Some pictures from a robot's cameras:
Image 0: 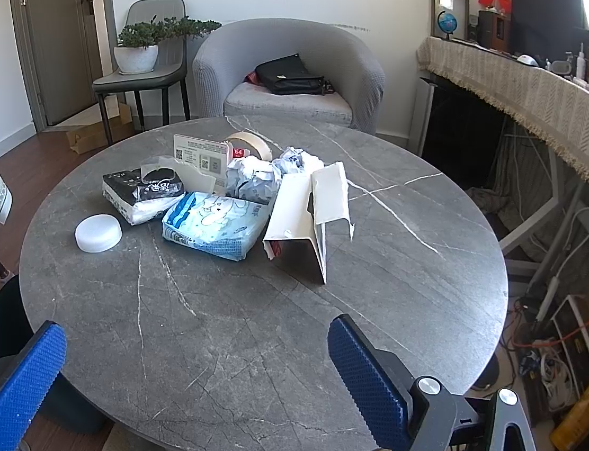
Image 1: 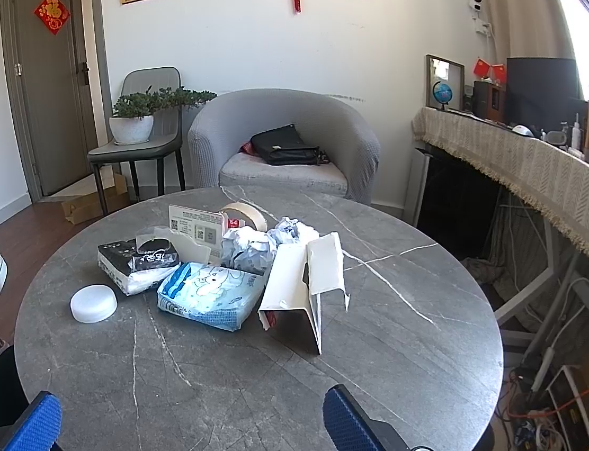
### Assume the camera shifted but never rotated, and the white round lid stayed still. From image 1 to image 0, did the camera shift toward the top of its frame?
no

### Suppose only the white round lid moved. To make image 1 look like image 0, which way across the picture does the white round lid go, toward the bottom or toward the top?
toward the top

